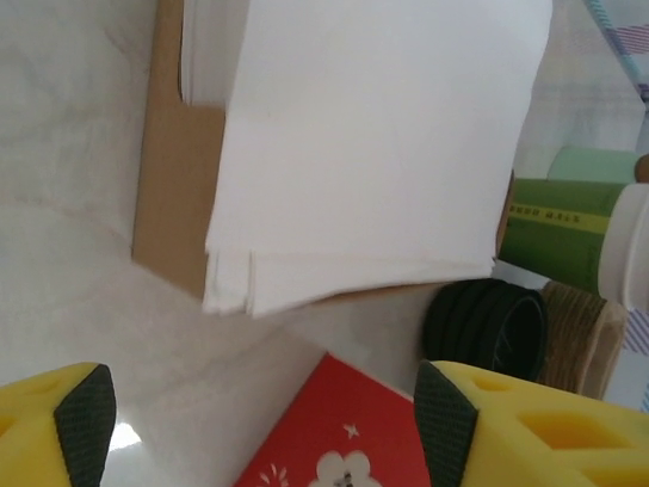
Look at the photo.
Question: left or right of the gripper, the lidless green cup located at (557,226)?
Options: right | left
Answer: right

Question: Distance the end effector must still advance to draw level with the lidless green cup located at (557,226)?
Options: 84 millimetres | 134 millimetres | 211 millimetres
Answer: 211 millimetres

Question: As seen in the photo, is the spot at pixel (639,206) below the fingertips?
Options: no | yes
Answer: no

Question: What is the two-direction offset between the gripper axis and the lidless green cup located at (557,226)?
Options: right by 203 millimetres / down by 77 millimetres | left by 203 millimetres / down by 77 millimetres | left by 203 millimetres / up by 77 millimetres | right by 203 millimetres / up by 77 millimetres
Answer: right by 203 millimetres / down by 77 millimetres

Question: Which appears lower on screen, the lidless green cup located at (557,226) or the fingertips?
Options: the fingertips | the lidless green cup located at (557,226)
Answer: the fingertips

